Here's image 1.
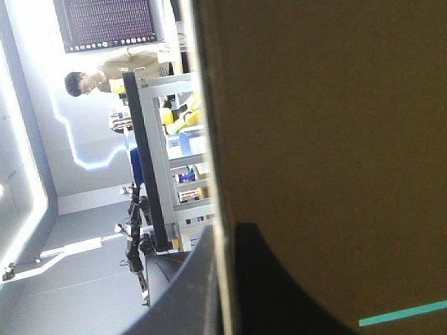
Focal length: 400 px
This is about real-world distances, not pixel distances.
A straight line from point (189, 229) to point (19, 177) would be 10.6 feet long.
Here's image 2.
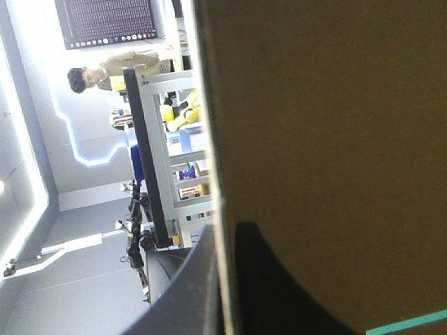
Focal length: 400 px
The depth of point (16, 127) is 14.7 feet.
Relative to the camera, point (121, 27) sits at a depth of 15.2 feet.
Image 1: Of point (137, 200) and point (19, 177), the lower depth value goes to point (137, 200).
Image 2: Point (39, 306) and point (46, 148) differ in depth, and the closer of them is point (39, 306).
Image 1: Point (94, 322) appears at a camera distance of 11.0 feet.
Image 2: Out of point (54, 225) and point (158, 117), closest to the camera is point (158, 117).
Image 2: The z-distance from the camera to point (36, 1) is 14.6 feet.
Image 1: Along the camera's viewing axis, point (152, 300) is 5.0 feet out.
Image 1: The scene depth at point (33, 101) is 15.6 feet.
